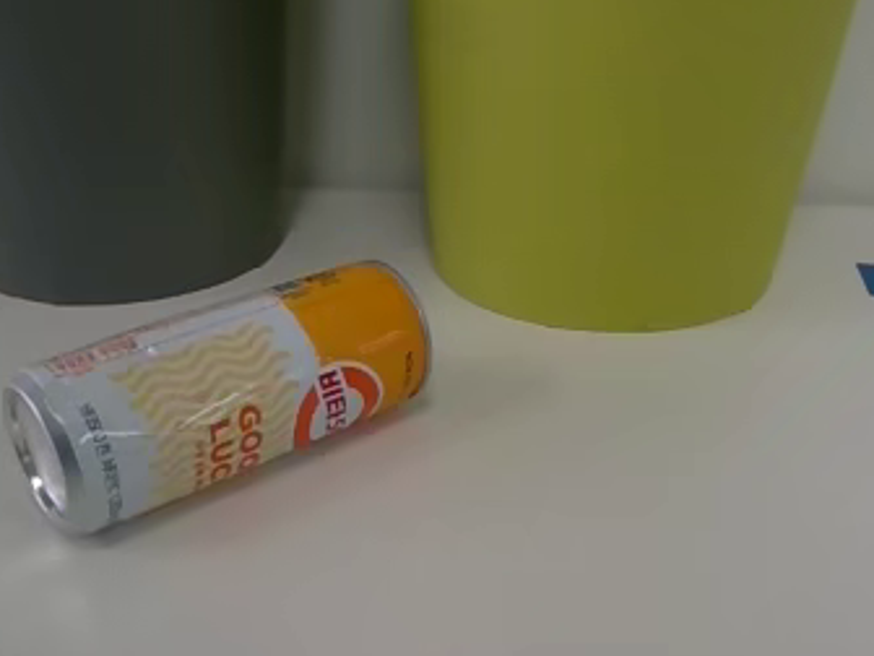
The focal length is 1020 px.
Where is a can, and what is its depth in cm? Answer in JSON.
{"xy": [154, 415], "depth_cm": 29.6}
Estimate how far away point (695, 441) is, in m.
0.352
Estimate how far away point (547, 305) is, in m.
0.426
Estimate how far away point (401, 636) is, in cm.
27.4
